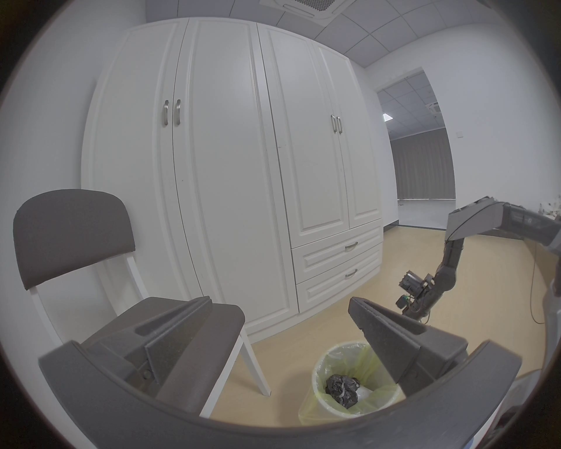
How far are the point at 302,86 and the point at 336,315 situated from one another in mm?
1262

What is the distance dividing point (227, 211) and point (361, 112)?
1.109 m

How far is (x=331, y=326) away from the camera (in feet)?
2.233

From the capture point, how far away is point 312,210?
698mm

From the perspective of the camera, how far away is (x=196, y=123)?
1.467 ft

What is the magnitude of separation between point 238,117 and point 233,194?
1.026ft

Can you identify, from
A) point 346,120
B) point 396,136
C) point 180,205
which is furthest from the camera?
point 396,136

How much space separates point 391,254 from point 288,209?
132.3 centimetres

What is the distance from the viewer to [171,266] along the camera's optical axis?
0.458m

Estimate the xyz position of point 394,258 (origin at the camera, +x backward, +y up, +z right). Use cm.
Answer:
(-122.0, -31.8, 109.4)

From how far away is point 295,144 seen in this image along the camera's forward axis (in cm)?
63.1

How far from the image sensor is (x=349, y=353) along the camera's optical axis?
335 mm

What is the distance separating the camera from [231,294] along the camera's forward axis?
22.22 inches

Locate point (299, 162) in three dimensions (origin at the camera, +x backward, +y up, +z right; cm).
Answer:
(-64.5, 27.7, 8.5)

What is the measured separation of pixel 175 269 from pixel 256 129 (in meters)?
0.614

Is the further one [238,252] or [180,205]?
[238,252]

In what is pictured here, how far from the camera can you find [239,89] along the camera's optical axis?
0.492 m

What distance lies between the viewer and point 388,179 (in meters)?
1.983

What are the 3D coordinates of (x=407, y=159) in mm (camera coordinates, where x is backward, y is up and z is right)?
(-4893, 2752, 5388)

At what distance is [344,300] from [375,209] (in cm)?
64.2

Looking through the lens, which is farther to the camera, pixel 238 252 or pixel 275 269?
pixel 275 269

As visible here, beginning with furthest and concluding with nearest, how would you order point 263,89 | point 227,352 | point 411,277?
point 263,89 → point 411,277 → point 227,352

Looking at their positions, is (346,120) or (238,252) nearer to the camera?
(238,252)
